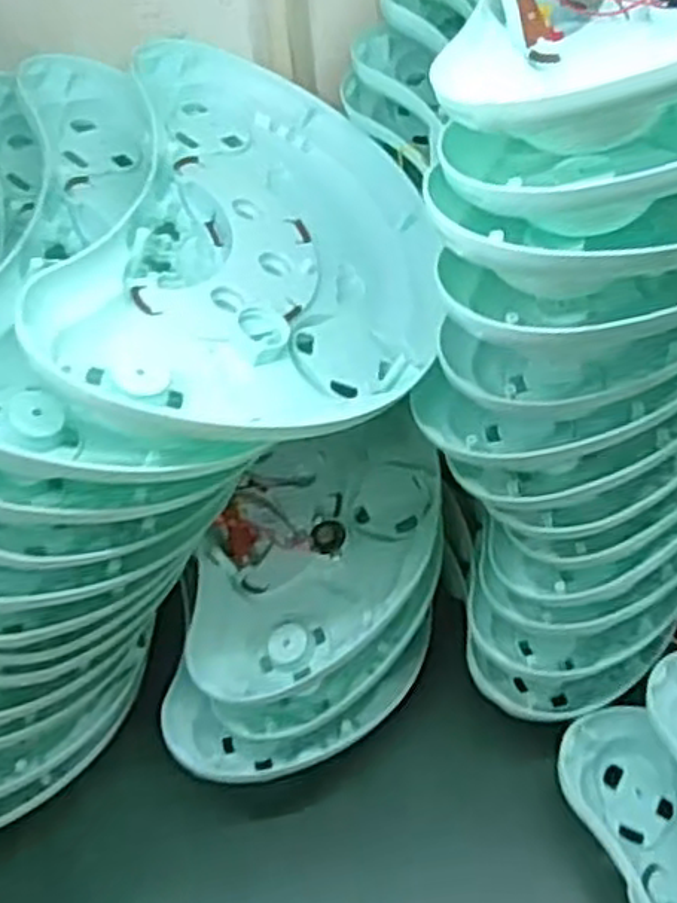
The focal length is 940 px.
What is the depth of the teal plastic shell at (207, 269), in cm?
57.8
